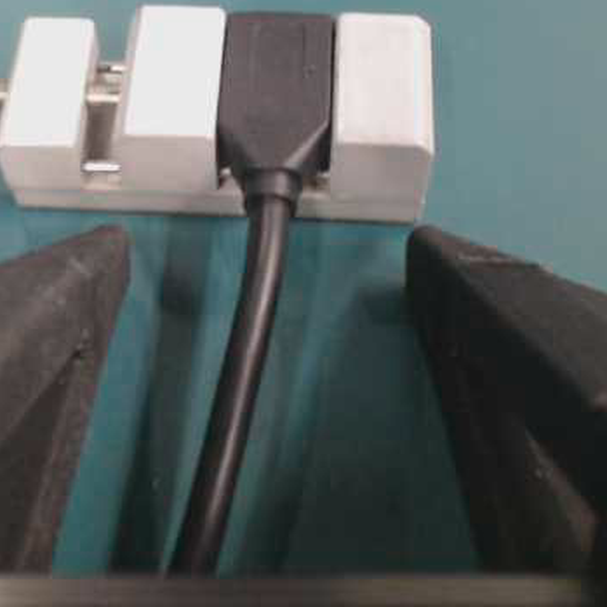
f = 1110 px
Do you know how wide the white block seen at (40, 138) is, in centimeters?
I'd put it at 1.1 cm.
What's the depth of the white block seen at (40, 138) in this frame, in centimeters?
Approximately 14.7 cm.
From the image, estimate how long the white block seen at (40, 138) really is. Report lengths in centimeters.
I'd say 2.5 cm.
